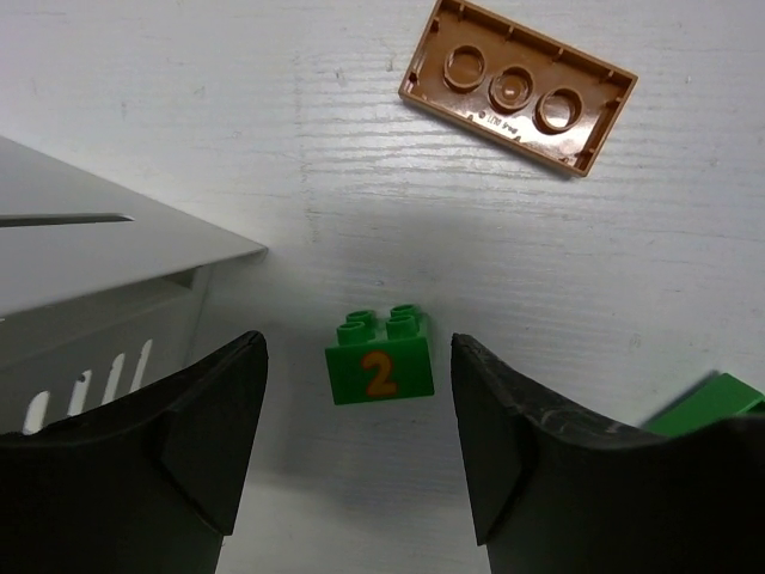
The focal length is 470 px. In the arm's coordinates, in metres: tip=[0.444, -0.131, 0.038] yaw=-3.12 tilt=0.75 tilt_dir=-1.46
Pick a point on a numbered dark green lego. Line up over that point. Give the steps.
Numbered dark green lego: at (380, 372)
Spot straight below the gripper: (356, 344)
Error right in the picture ≈ 0.009 m
Error up in the picture ≈ -0.007 m
Picture right, in the arm's axes = (cos(yaw), sin(yaw)) = (cos(-3.12), sin(-3.12)) = (-1.000, -0.022)
Picture up, in the arm's axes = (-sin(yaw), cos(yaw)) = (0.022, -1.000)
Move = error right × picture right + error up × picture up = 0.009 × (-1.000, -0.022) + (-0.007) × (0.022, -1.000) = (-0.009, 0.007) m
Target = tip + move = (0.444, -0.131) + (-0.009, 0.007) = (0.435, -0.124) m
Distance to move = √((-0.009)² + 0.007²) = 0.011 m
Lined up to begin with (within 0.02 m)? 0.011 < 0.02, so yes
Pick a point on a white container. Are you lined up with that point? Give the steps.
White container: at (108, 269)
Spot straight below the gripper: (356, 344)
Error right in the picture ≈ -0.043 m
Error up in the picture ≈ 0.029 m
Picture right, in the arm's axes = (cos(yaw), sin(yaw)) = (cos(-3.12), sin(-3.12)) = (-1.000, -0.022)
Picture up, in the arm's axes = (-sin(yaw), cos(yaw)) = (0.022, -1.000)
Move = error right × picture right + error up × picture up = -0.043 × (-1.000, -0.022) + 0.029 × (0.022, -1.000) = (0.044, -0.028) m
Target = tip + move = (0.444, -0.131) + (0.044, -0.028) = (0.488, -0.159) m
Distance to move = √(0.044² + (-0.028)²) = 0.052 m
Lined up (within 0.02 m)? 0.052 ≥ 0.02, so no
